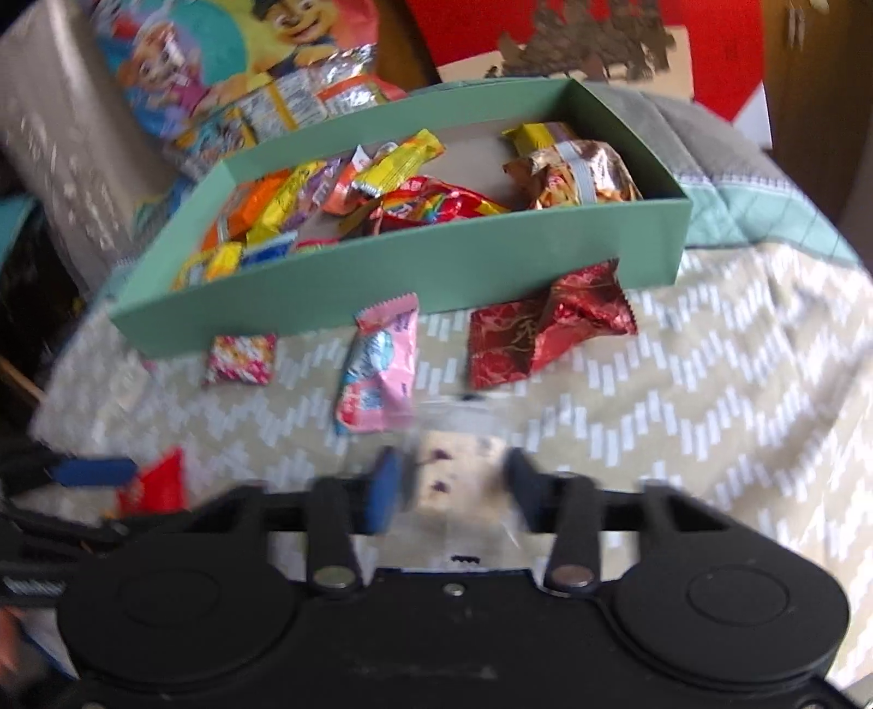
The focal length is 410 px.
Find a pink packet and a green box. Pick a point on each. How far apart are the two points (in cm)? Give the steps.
Pink packet: at (380, 372), depth ≈ 19.3 cm
Green box: at (489, 259), depth ≈ 19.5 cm
Gap across the image ≈ 7.7 cm
Depth gap = 19.5 - 19.3 = 0.2 cm
Straight-line distance = sqrt(gap across the image^2 + depth gap^2) = sqrt(7.7^2 + 0.2^2) = 7.7 cm
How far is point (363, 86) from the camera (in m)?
0.416
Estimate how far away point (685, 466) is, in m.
0.149
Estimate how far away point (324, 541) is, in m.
0.064
